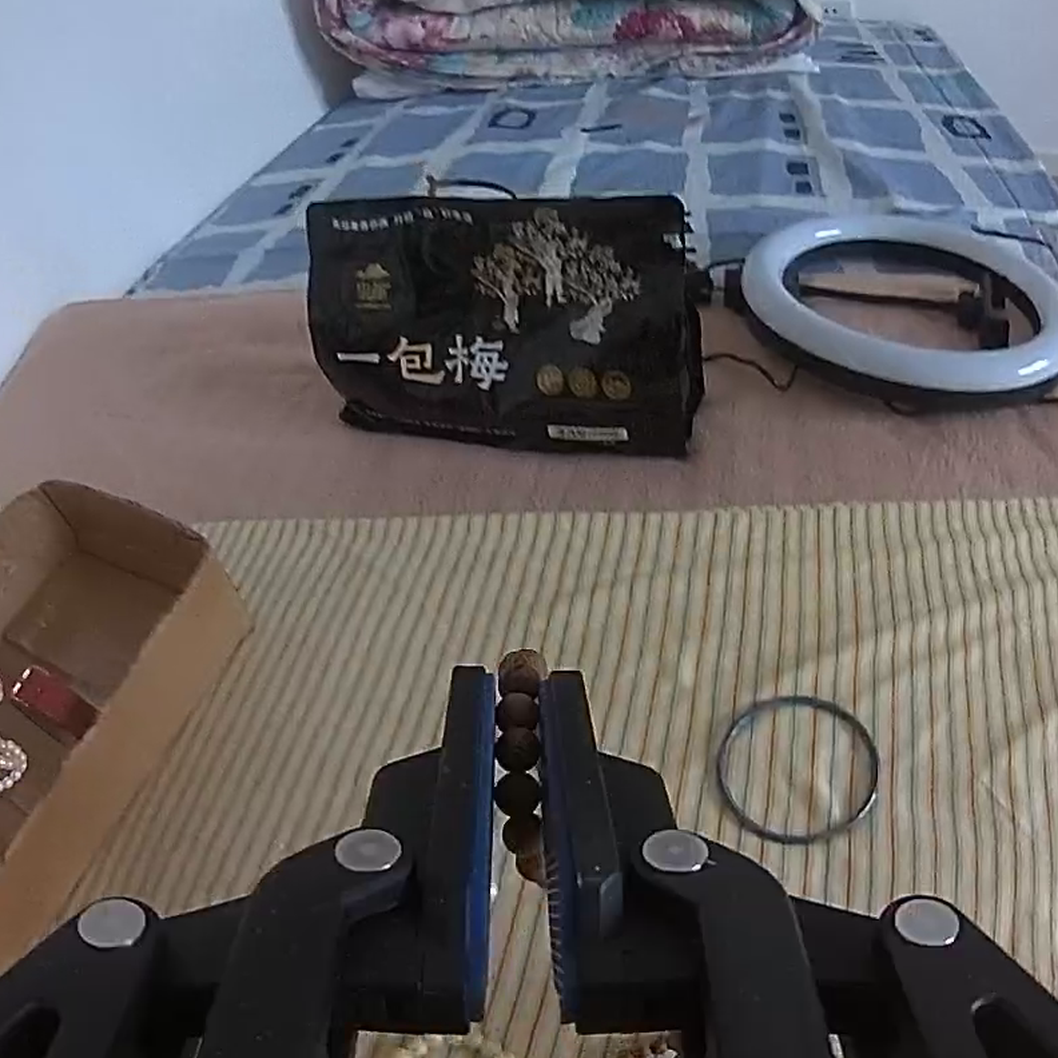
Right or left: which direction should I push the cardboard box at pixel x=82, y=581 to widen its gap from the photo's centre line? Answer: left
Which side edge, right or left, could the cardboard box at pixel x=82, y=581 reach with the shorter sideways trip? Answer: left
